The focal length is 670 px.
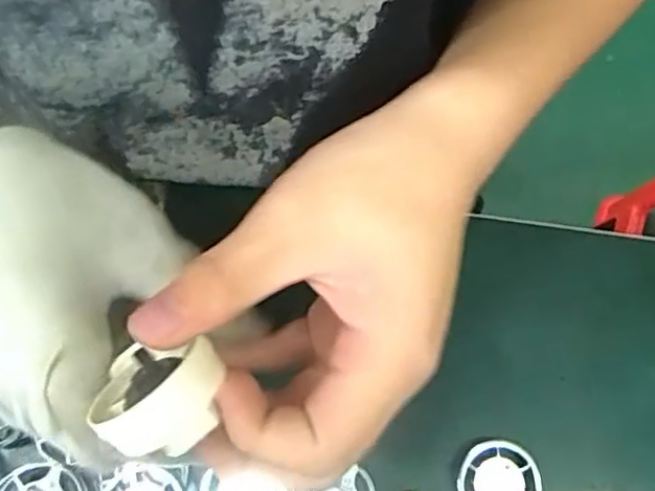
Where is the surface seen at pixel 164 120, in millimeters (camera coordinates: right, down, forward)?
(-74, -57, 314)

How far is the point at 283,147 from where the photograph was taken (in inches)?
13.15

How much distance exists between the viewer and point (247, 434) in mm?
194

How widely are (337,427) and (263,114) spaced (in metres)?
0.167

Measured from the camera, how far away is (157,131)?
321 mm

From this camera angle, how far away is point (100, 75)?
10.72 inches

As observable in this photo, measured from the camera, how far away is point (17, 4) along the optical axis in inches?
9.27

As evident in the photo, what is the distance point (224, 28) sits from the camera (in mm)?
251

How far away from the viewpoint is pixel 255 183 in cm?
35.1

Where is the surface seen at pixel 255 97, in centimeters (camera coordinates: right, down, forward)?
(-3.1, -6.6, 30.0)

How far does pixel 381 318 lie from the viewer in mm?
194

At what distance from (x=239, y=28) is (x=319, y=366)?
5.06 inches

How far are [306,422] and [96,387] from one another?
0.066 metres

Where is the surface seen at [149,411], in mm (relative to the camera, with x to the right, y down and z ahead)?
(-48, 45, 186)

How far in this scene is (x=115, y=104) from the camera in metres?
0.294

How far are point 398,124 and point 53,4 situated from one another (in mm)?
126
